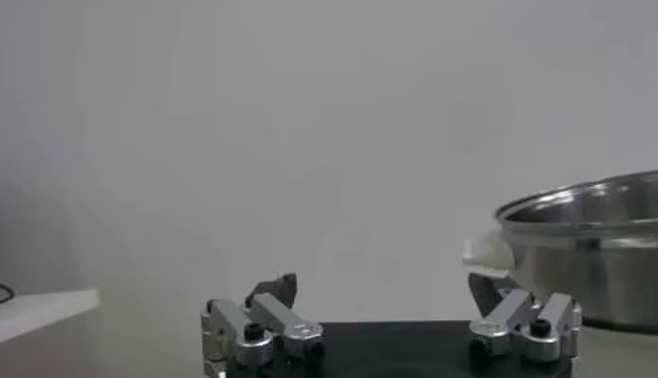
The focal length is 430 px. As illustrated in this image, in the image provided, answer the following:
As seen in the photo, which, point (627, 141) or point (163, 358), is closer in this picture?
point (627, 141)

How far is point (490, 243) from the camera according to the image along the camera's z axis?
1.229ft

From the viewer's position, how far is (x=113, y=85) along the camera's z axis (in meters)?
0.713

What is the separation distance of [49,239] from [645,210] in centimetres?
85.1

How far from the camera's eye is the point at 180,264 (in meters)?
0.722

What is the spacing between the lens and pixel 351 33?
681mm

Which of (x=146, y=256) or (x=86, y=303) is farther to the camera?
(x=146, y=256)

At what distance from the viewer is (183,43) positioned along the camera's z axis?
701mm

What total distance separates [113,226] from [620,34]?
34.19 inches

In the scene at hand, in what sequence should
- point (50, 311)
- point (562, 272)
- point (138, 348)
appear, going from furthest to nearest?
1. point (138, 348)
2. point (50, 311)
3. point (562, 272)

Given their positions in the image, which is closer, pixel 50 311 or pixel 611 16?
pixel 50 311

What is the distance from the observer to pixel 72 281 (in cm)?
73.4

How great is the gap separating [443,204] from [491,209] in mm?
79

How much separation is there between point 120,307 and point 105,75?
0.377 metres

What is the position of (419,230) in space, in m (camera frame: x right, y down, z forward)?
(0.147, 0.067, 0.693)

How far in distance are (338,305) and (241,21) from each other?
48.0 centimetres

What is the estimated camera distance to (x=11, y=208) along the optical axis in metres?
0.735

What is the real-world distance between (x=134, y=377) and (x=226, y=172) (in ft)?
1.225

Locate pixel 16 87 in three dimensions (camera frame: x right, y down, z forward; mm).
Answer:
(-502, -164, 724)

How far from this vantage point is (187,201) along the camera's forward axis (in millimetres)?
716

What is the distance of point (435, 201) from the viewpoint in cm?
68.8

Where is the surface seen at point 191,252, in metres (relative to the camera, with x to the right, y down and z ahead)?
(-0.223, 0.103, 0.720)

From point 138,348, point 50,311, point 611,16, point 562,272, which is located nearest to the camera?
point 562,272
